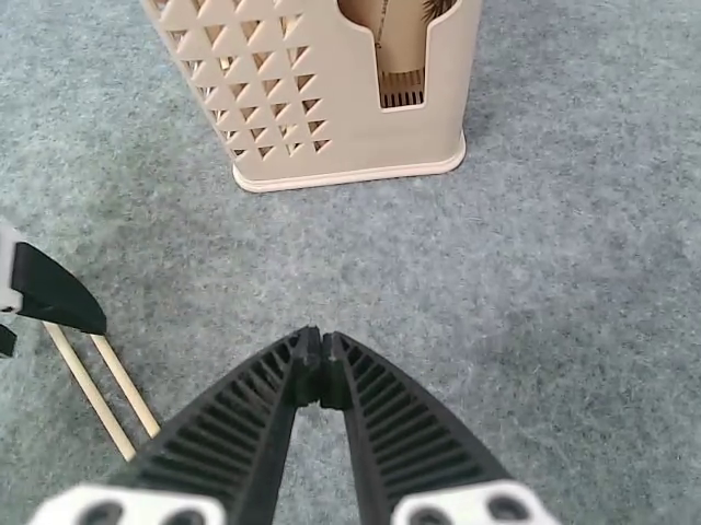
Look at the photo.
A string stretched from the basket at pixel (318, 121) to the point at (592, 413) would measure 20 centimetres.
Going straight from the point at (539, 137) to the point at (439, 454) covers 26 centimetres.
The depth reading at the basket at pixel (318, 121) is 26 centimetres.
